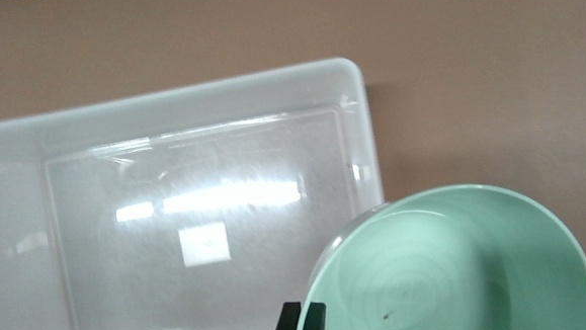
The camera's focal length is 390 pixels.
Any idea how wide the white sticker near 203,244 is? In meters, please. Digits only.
0.044
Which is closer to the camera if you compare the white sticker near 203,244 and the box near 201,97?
box
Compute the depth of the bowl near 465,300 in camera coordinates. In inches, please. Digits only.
7.5
